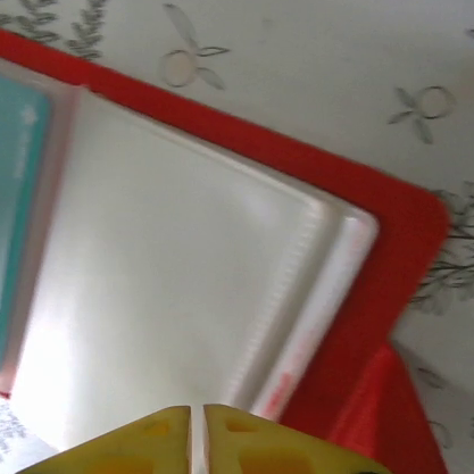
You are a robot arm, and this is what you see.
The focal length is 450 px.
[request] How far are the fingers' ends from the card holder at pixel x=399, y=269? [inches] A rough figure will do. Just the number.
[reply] 2
